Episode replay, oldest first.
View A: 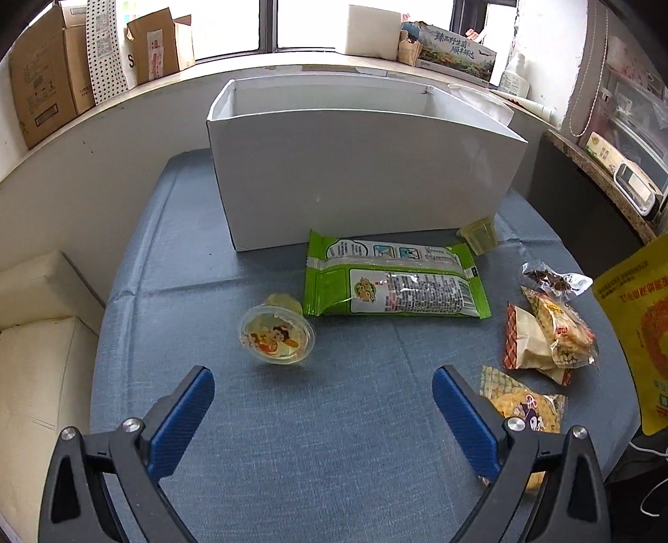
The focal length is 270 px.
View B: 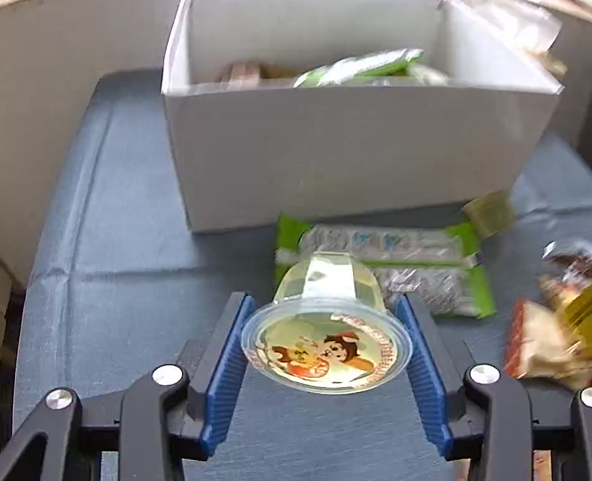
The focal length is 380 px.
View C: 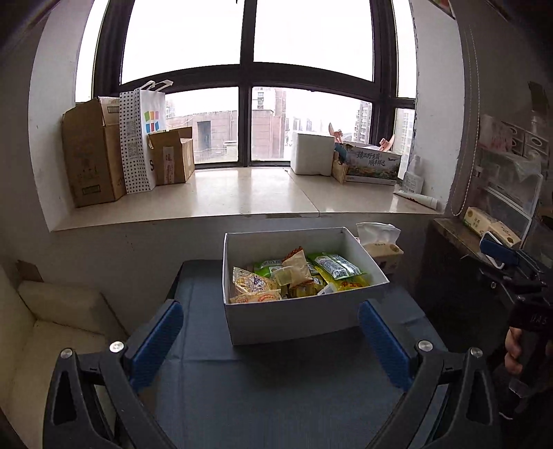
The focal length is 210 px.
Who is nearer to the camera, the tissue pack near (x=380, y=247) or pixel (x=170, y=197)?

Should be the tissue pack near (x=380, y=247).

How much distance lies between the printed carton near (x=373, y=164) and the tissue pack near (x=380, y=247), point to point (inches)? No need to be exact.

Roughly 19 inches.

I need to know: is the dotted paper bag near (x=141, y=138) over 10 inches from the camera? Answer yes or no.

Yes.

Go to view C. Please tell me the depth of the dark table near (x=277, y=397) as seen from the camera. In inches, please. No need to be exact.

The depth is 11 inches.

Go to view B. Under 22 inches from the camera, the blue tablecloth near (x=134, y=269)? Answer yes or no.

Yes.

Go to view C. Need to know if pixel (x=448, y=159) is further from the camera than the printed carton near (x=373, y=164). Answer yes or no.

No.

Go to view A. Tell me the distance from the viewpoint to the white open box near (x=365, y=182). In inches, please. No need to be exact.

8 inches or so.

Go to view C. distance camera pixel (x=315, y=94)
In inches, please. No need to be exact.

About 34 inches from the camera.

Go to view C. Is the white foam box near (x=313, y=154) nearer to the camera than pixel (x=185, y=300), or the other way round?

Pixel (x=185, y=300), it seems.

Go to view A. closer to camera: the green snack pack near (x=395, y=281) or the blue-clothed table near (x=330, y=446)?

The blue-clothed table is the nearer one.

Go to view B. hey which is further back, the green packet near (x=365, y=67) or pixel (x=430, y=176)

The farther one is the green packet near (x=365, y=67).

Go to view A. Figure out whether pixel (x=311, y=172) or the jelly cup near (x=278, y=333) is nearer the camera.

The jelly cup near (x=278, y=333), it seems.

